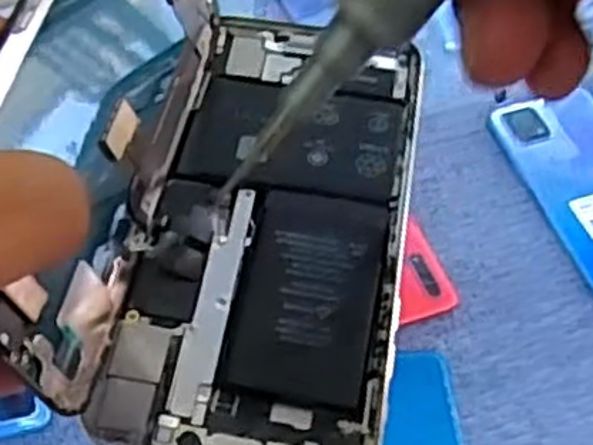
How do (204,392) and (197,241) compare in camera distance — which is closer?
(204,392)

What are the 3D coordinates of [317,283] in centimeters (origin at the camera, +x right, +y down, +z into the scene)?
(0.5, 1.5, 23.6)

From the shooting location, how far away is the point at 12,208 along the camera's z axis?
15.3cm

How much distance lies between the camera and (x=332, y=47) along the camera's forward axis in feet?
0.577

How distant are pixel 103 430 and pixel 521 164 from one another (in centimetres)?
44.8

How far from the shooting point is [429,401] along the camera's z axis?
0.520m

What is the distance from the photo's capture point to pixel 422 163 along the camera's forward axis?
619 millimetres

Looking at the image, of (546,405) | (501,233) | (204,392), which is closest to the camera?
(204,392)

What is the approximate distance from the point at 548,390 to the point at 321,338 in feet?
1.100

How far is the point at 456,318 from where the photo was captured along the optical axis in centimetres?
55.2

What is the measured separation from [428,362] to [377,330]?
0.313 metres

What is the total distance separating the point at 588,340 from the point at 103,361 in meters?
0.391

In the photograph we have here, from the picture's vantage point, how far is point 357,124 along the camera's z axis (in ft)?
0.872

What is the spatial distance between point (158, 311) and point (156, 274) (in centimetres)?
1.1

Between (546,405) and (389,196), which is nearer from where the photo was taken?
(389,196)

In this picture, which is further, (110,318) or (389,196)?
(389,196)

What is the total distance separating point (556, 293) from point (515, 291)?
2.4 cm

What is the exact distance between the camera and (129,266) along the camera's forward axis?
236 millimetres

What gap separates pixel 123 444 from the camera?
20.9 centimetres

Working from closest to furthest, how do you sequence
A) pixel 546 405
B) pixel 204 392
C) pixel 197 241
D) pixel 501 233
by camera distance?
pixel 204 392 → pixel 197 241 → pixel 546 405 → pixel 501 233

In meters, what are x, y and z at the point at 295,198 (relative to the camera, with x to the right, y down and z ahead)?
(-0.001, -0.006, 0.252)

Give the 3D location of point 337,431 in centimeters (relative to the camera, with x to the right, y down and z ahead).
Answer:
(0.9, 4.9, 21.9)

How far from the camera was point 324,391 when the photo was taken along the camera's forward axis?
22.1cm
